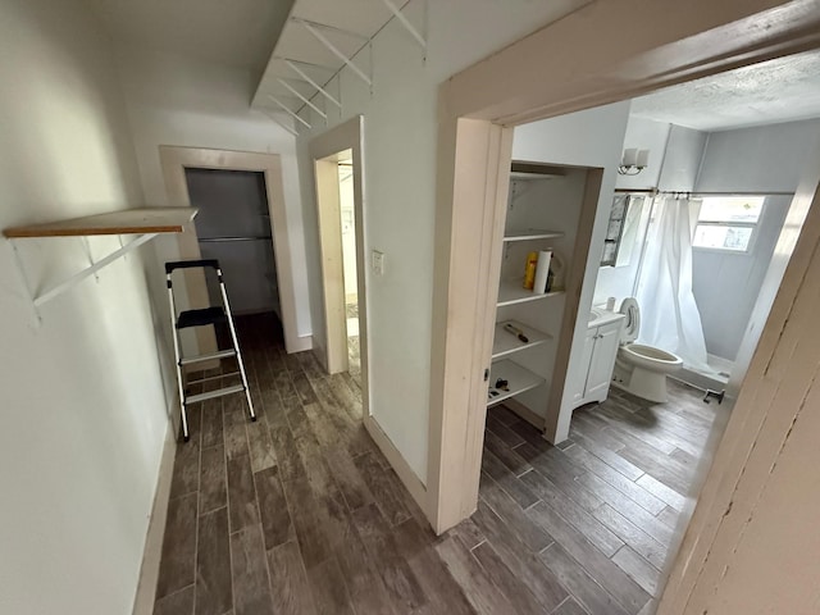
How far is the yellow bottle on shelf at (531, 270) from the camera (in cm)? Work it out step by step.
Endpoints: (532, 251), (527, 289)
Actual span ≈ 24.4 cm
Span in pixels = √((532 - 527)² + (289 - 251)²) = 38 px
Focal length ≈ 330 px
Distance = focal length × actual span / span in pixels = 330 × 24.4 / 38 = 211.9 cm
